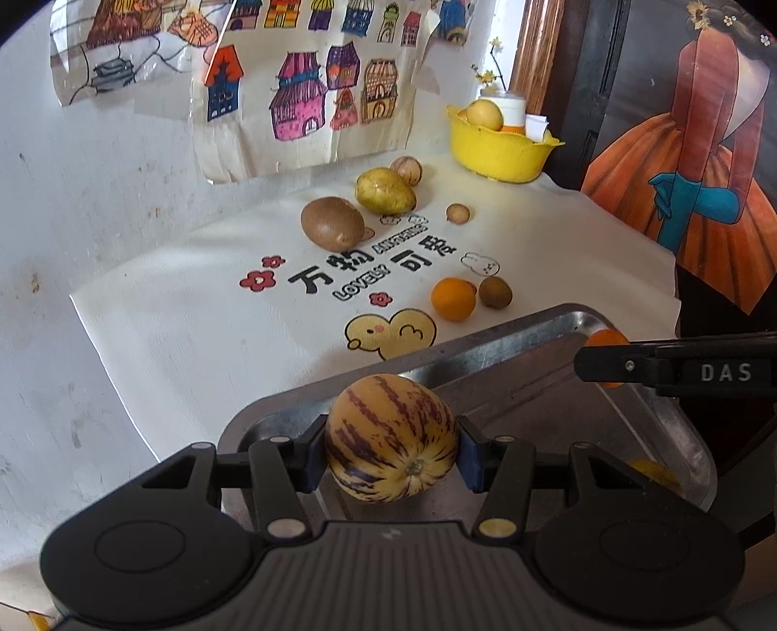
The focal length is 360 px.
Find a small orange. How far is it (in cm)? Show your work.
Position in the image: (451, 294)
Edge pixels: (431, 293), (474, 304)
Size in the image = sqrt((474 - 431)^2 + (304 - 293)^2) = 44 px
Physical size ≈ 3.5 cm
Depth = focal length * physical size / size in the image = 360 * 3.5 / 44 = 28.6 cm
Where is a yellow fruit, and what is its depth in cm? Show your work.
Position in the image: (381, 189)
Edge pixels: (355, 190), (413, 190)
Size in the image = 413 - 355 = 58 px
Physical size ≈ 6.6 cm
Depth = focal length * physical size / size in the image = 360 * 6.6 / 58 = 41.0 cm
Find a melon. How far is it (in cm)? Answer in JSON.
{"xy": [389, 432], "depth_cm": 11.3}
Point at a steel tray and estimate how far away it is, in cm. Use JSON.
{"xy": [508, 375], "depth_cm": 23.7}
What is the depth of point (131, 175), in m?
0.251
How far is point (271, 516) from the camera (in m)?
0.064
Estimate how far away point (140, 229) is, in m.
0.290
